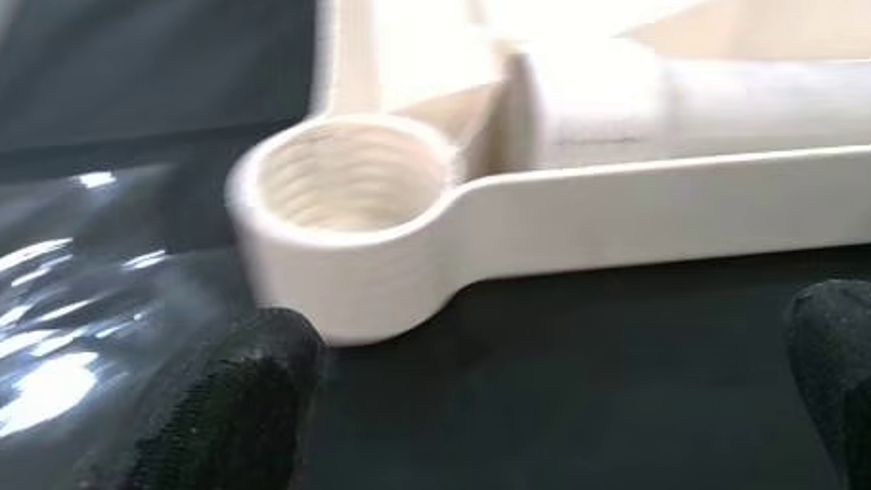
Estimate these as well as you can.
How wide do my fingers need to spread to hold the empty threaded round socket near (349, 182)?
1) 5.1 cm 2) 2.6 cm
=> 1
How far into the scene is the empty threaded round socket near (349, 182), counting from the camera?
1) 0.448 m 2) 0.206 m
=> 2
